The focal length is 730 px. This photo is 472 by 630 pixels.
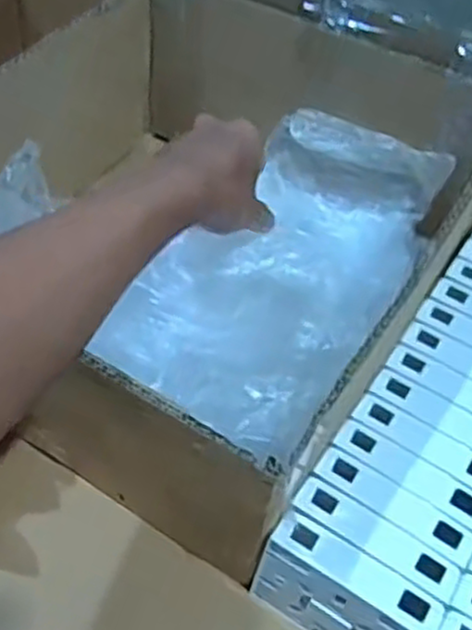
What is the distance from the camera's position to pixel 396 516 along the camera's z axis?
38.0 cm

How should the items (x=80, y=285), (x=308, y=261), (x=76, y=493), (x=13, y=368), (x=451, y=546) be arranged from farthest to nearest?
1. (x=308, y=261)
2. (x=76, y=493)
3. (x=451, y=546)
4. (x=80, y=285)
5. (x=13, y=368)

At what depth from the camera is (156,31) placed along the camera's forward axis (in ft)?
1.941

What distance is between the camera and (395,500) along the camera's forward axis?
1.268 ft

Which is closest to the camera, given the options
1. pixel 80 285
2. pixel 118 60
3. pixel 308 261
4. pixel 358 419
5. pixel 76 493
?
pixel 80 285

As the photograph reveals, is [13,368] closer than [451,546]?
Yes

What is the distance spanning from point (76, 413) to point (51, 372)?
140 millimetres

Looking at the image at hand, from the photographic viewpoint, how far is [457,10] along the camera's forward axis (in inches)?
85.95

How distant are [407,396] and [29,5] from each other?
19.97 inches

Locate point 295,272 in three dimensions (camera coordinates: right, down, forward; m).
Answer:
(0.042, -0.031, 0.537)

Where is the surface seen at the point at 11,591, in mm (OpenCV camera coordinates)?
(-130, 160, 416)

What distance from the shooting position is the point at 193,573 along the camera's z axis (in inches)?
17.16

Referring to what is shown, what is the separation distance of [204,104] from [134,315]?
0.228 metres

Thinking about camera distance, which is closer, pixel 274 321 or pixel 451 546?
pixel 451 546

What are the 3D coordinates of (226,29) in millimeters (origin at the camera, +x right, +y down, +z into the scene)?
(-8, -225, 576)

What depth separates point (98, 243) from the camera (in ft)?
1.076

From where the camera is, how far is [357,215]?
0.588 m

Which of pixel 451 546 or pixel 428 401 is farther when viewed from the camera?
pixel 428 401

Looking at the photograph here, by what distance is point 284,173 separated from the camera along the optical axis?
605 mm

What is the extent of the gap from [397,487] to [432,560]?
39 mm

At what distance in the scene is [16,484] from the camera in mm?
458

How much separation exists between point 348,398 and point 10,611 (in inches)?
8.92

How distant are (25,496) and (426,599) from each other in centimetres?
24.3
